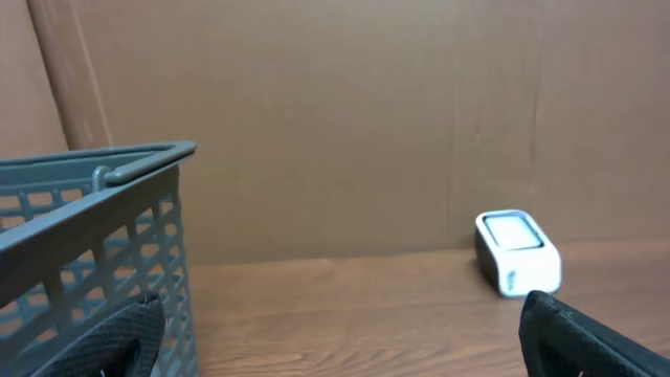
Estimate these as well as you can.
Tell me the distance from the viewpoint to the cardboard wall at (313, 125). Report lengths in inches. I'd estimate 24.5 inches.
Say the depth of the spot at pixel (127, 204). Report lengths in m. 0.216 meters or so.
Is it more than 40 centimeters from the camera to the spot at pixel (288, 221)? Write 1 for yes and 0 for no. 1
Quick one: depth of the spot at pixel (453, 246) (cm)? Estimated at 66.1 centimeters.
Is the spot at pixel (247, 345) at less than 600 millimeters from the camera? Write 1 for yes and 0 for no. 1
